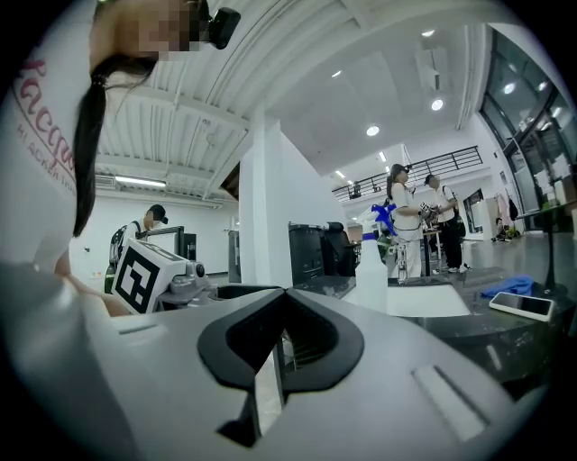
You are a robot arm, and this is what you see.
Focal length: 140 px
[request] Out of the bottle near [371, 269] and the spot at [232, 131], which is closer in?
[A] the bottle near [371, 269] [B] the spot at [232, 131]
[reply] A
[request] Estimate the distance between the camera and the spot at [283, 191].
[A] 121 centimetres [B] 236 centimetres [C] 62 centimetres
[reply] A
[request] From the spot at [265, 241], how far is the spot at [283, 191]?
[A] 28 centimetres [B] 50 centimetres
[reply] B
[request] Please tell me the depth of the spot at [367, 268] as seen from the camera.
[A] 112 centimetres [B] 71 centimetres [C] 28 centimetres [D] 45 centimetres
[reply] C
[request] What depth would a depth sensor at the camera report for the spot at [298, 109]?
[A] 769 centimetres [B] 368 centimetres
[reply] B
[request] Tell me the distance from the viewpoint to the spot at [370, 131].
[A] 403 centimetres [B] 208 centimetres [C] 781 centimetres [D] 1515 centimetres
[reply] A
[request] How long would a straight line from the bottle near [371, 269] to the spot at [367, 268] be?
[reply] 1 centimetre.
